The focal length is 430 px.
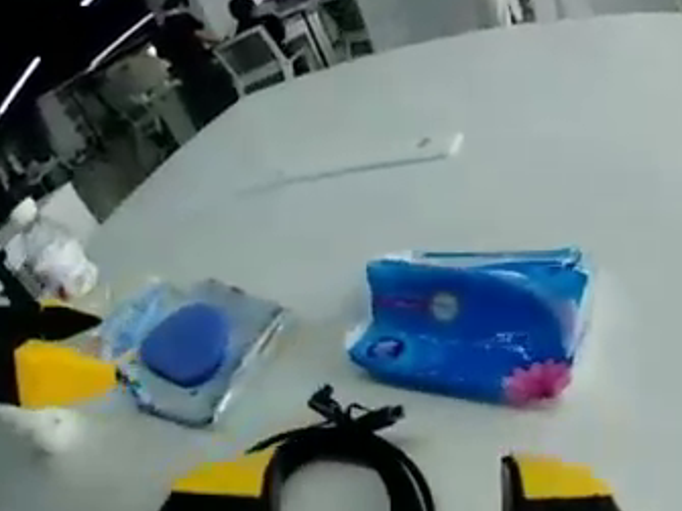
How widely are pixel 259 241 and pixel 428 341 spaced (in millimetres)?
250

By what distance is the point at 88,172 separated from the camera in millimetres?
4824

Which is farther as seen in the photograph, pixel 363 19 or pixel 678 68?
pixel 363 19

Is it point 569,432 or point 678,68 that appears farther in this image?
point 678,68

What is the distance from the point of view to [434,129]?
1.596 feet

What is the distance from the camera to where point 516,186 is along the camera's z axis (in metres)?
0.34

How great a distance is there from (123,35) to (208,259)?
6185 millimetres

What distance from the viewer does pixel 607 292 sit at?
0.724 feet

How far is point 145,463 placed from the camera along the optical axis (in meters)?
0.27

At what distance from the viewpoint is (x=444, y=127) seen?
18.87 inches

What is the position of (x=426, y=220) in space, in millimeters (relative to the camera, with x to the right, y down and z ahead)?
(71, -29, 349)

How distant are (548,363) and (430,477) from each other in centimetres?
8.3

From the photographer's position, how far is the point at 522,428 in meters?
0.18

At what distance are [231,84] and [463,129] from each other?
324.3 cm

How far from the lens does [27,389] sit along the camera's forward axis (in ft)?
0.46

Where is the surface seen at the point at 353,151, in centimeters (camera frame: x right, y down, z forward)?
(1.4, -12.9, 52.2)

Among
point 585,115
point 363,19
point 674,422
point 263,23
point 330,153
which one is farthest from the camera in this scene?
point 263,23

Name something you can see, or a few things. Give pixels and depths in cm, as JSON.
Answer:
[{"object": "blue disc", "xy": [188, 347], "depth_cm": 33.1}, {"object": "long white ruler-like strip", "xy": [359, 165], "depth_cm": 48.0}, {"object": "blue tissue pack", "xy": [475, 324], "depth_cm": 23.2}]
